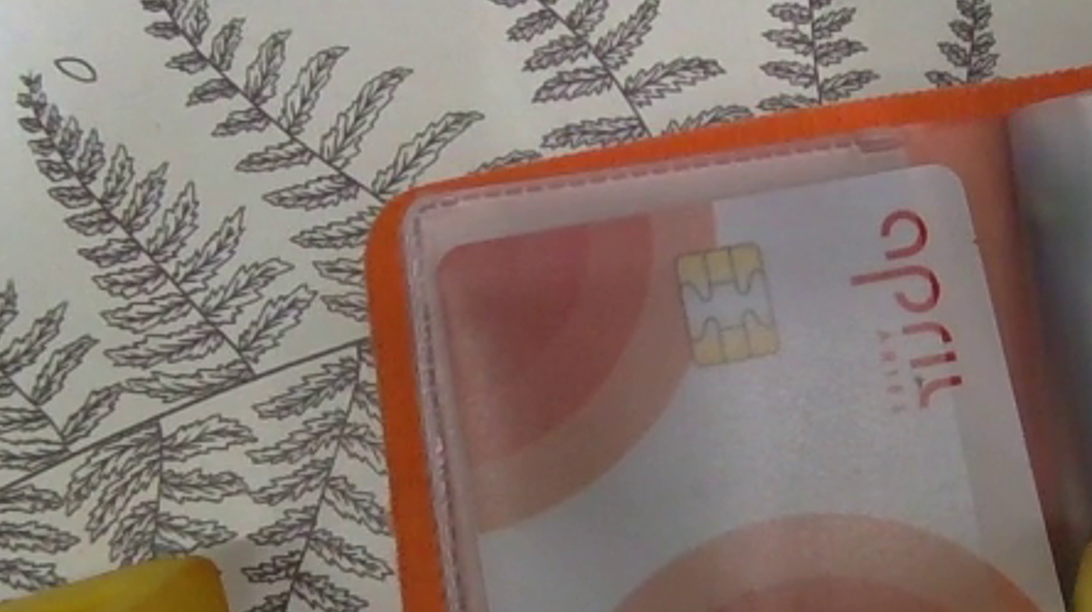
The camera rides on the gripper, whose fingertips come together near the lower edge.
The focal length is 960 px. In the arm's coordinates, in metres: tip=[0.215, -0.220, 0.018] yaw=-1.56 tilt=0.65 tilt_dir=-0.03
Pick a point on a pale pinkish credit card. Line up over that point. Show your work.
Pale pinkish credit card: at (768, 495)
Going straight down, the gripper lands at: (648, 597)
Gap right in the image ≈ 0.011 m
Gap up in the image ≈ 0.010 m
Image right, in the arm's axes = (cos(yaw), sin(yaw)) = (cos(-1.56), sin(-1.56)) = (0.011, -1.000)
Image up, in the arm's axes = (-sin(yaw), cos(yaw)) = (1.000, 0.011)
Move = gap right × image right + gap up × image up = 0.011 × (0.011, -1.000) + 0.010 × (1.000, 0.011) = (0.010, -0.011) m
Goal = tip + move = (0.215, -0.220) + (0.010, -0.011) = (0.225, -0.231) m
Distance to move = √(0.010² + (-0.011)²) = 0.015 m
Lined up already (within 0.02 m)? 0.015 < 0.02, so yes
